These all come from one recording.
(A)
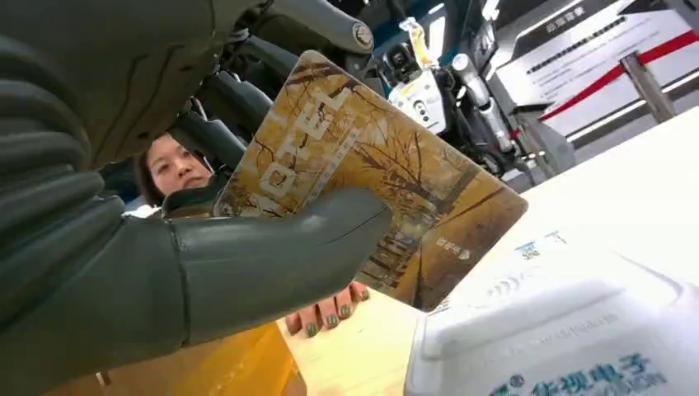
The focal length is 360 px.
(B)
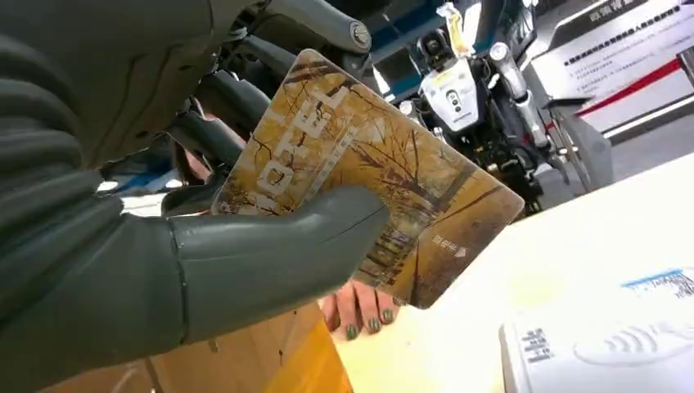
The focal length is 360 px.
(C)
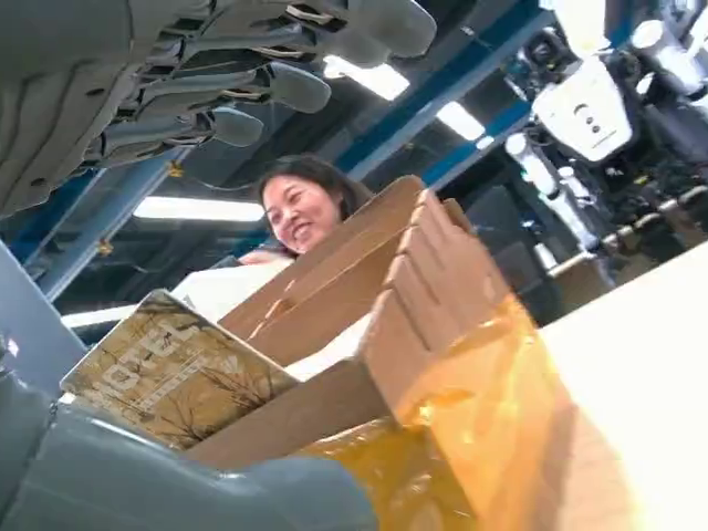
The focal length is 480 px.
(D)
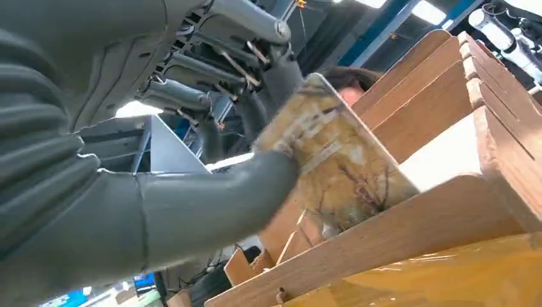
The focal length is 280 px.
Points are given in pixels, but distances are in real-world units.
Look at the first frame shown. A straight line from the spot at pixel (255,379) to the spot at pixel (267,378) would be 10 mm long.
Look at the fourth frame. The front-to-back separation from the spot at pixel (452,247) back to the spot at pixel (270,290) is 60 mm.
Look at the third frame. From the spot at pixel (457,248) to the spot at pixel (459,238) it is 11 mm.
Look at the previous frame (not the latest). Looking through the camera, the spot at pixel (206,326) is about 108 mm away.
